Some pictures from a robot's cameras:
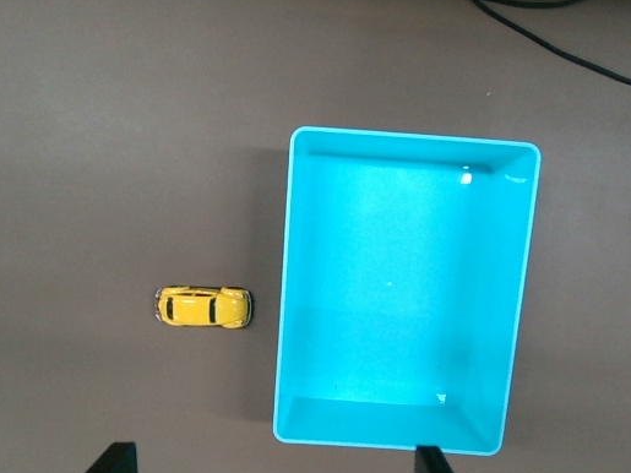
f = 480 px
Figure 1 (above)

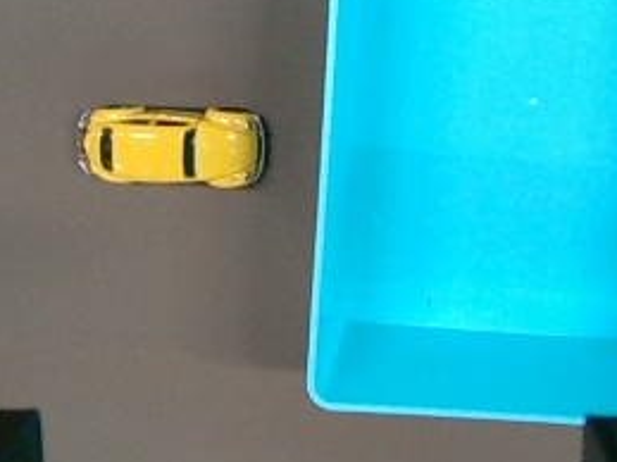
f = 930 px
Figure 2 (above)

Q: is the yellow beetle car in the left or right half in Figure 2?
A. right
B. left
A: B
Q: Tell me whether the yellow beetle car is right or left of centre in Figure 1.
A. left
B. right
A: A
